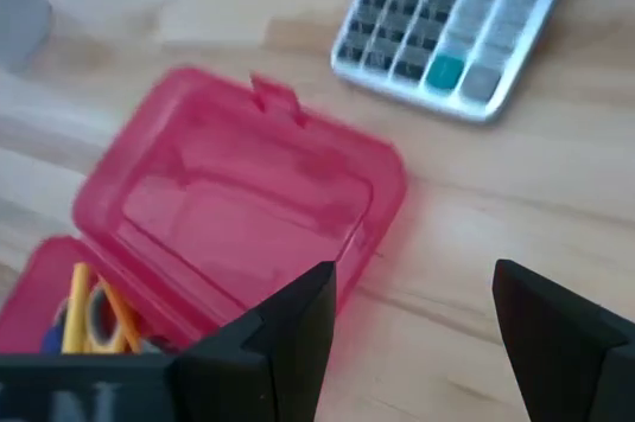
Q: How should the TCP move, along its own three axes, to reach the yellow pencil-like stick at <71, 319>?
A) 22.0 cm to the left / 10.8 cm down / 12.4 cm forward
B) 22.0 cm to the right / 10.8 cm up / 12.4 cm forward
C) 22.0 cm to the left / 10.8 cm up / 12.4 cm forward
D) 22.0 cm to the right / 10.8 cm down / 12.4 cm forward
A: A) 22.0 cm to the left / 10.8 cm down / 12.4 cm forward
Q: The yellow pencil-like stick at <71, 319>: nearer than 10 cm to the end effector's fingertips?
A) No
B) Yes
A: A) No
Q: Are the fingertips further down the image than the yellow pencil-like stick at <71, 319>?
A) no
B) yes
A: A) no
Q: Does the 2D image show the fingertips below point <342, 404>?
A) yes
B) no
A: B) no
